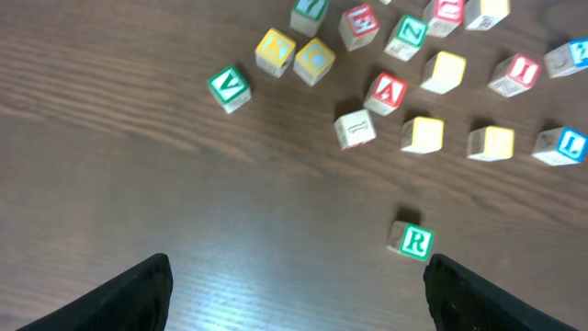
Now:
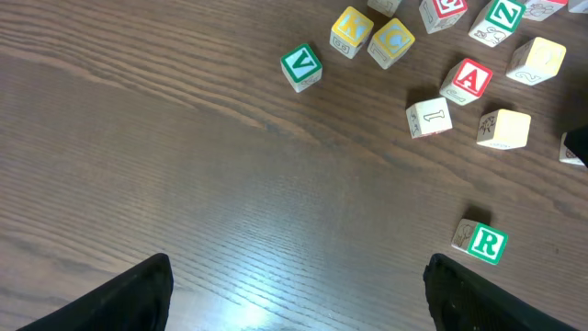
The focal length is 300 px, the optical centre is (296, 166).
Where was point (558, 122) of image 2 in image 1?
[467, 125]
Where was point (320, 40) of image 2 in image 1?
[247, 62]
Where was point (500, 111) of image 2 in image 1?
[416, 119]
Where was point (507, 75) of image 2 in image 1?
[421, 86]
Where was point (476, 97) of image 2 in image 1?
[394, 107]
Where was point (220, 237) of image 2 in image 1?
hidden
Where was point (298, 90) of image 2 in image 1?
[229, 111]
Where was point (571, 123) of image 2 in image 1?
[478, 125]
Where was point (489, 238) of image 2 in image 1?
[417, 237]
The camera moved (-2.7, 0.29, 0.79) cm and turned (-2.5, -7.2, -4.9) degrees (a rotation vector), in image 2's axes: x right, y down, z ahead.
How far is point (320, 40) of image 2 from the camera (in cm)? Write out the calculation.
Match in image 1: (247, 62)
Lens distortion: small
With the camera's turn undone = (247, 62) rotated by (2.5, 7.2, 4.9) degrees = (294, 46)
Shift in x = 294 - 320 = -26 px
Pixels from centre = 294 - 296 = -2 px
Depth = (focal length × move right - pixels from centre × move ahead) / shift = (300 × (-2.7) - (-2) × 0.79) / (-26) = (-810 - (-1.58)) / (-26) = -808.42 / (-26) = 31.1 cm
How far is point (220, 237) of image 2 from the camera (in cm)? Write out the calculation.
Match in image 1: hidden, so can't triangulate
Depth ≈ 30.8 cm
